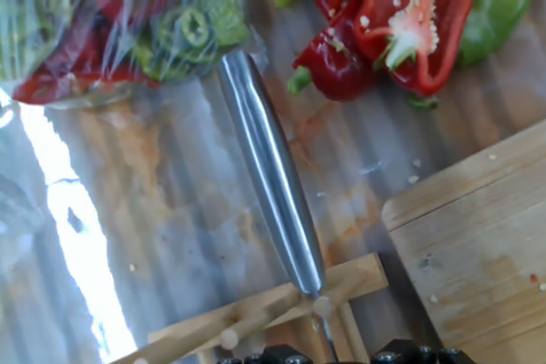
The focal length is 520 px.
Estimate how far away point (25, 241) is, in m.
0.374
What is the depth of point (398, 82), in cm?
28.1
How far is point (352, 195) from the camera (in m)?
0.321
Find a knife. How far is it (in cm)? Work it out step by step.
Position in the image: (264, 144)
Edge pixels: (252, 182), (295, 168)
Apparent size = √((295 - 252)² + (182 - 168)²) = 45 px
Actual size ≈ 2.1 cm
Depth = focal length · actual size / apparent size = 520 · 2.1 / 45 = 24.3 cm
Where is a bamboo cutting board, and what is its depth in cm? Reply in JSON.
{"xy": [537, 208], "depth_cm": 28.1}
